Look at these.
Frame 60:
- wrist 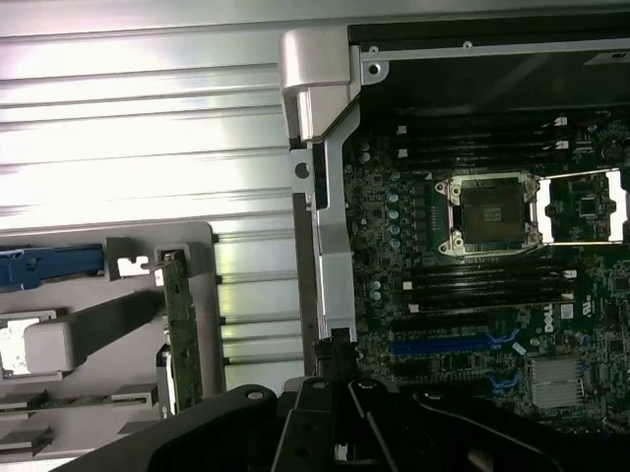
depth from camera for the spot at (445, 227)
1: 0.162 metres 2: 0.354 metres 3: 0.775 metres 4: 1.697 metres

2: 0.354 metres

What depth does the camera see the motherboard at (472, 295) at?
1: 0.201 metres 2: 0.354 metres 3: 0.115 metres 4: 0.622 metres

2: 0.354 metres

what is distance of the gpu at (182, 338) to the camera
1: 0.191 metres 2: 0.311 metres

2: 0.311 metres

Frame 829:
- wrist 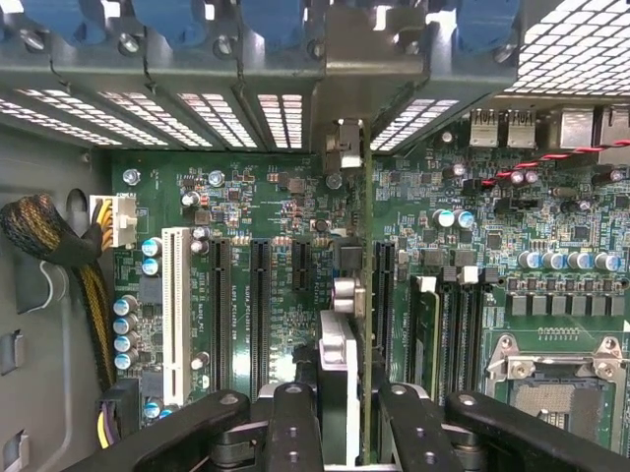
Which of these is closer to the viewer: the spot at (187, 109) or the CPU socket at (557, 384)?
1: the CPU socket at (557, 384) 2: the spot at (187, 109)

2: the spot at (187, 109)

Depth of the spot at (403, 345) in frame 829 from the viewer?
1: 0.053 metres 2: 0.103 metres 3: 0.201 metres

3: 0.201 metres

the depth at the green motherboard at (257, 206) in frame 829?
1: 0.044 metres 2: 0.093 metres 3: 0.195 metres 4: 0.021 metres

3: 0.195 metres

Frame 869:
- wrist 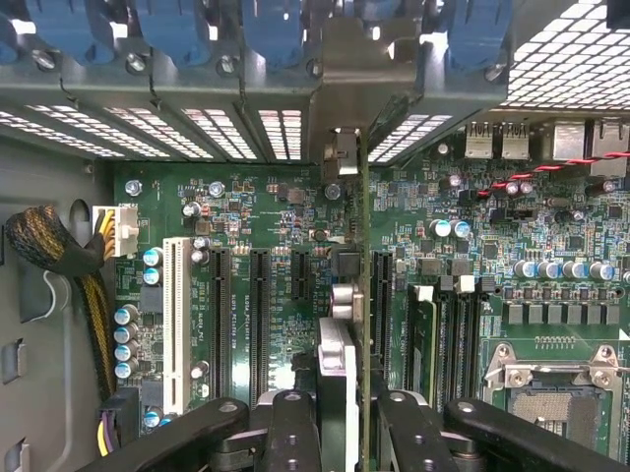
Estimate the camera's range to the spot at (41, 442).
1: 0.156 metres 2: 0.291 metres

1: 0.156 metres

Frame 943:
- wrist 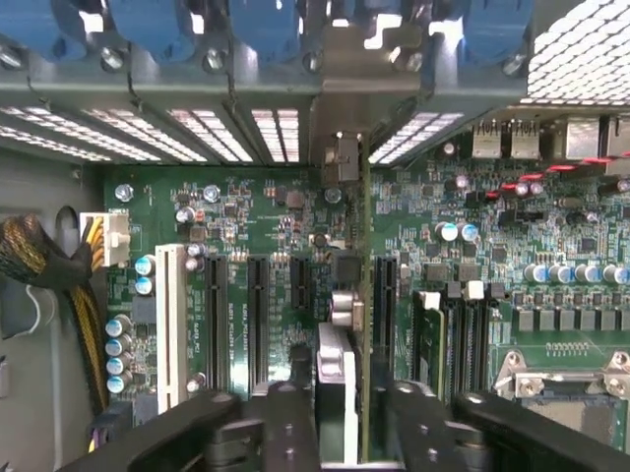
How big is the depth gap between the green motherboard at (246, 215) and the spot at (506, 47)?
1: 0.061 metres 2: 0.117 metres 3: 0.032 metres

2: 0.117 metres

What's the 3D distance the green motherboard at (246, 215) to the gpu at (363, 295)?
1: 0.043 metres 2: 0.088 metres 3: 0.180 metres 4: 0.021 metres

2: 0.088 metres

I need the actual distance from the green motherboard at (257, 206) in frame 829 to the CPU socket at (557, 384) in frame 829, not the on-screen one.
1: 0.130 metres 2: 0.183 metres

2: 0.183 metres

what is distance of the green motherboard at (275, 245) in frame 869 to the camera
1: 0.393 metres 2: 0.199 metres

2: 0.199 metres

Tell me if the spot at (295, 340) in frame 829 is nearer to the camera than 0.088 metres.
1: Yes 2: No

2: No

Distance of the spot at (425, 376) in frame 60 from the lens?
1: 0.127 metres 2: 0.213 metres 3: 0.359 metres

3: 0.359 metres

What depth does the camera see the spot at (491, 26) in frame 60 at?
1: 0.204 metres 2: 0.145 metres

1: 0.204 metres

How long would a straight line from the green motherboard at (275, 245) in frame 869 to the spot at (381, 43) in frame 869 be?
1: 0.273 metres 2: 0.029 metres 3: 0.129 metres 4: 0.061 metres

3: 0.129 metres

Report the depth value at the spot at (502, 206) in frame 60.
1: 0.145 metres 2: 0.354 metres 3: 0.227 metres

2: 0.354 metres

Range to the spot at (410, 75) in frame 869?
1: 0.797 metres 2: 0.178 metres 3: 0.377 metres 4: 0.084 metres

4: 0.084 metres

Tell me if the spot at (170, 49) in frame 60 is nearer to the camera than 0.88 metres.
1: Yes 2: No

1: Yes

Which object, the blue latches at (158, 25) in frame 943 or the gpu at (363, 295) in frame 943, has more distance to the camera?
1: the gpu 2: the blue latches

1: the gpu

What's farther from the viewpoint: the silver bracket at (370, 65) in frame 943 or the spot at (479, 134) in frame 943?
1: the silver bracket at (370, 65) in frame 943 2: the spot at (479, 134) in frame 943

2: the spot at (479, 134) in frame 943

